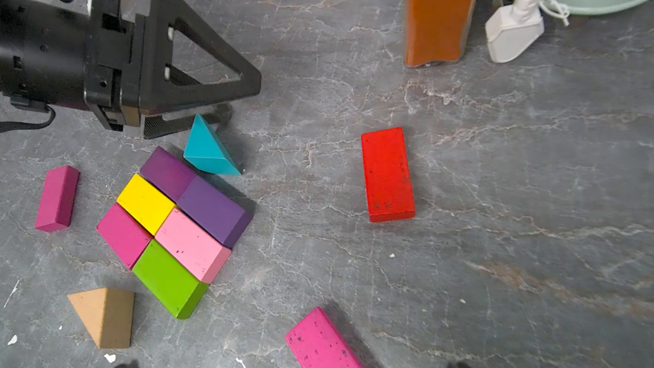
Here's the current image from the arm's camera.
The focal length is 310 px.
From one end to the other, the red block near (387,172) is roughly 62 mm.
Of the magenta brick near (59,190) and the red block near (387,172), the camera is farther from the magenta brick.
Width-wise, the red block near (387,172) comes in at 29 mm.
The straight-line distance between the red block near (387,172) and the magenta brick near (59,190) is 315 mm.
